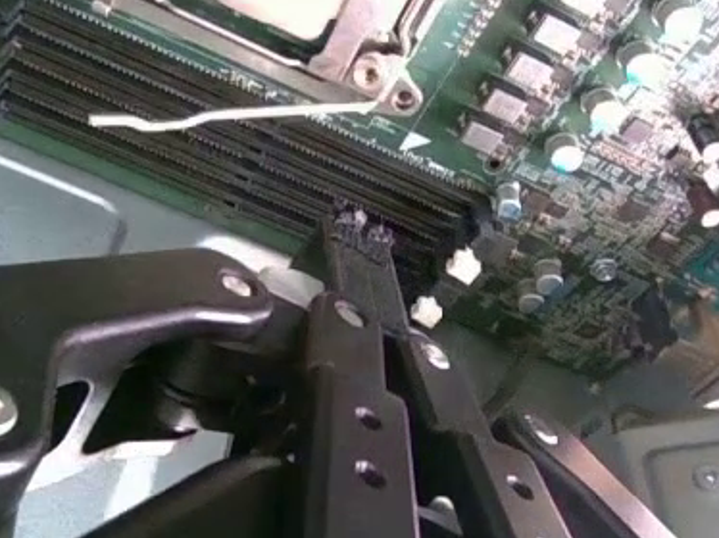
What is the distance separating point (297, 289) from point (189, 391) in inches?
1.20

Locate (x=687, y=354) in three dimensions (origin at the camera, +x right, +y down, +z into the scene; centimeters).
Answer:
(9.4, 2.5, 22.8)

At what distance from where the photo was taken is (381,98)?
0.651 feet

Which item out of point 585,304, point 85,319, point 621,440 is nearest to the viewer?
point 85,319

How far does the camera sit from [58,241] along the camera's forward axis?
0.662 ft

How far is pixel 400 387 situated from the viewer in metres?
0.119

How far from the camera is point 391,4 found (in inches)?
7.14

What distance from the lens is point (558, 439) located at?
12.1 centimetres

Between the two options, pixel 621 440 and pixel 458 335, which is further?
pixel 458 335

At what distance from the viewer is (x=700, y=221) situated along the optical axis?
214 mm

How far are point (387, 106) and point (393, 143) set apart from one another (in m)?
0.012

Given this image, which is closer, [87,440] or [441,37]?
[87,440]

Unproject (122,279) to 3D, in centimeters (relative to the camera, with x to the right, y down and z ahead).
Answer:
(-3.1, 0.1, 9.8)

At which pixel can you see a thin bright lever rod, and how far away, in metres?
(231, 114), 0.205 metres

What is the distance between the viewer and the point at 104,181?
0.733 feet

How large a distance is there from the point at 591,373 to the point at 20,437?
0.233 metres

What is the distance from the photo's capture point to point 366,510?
0.251 feet

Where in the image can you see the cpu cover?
[389,39]

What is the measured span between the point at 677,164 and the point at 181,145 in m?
0.136
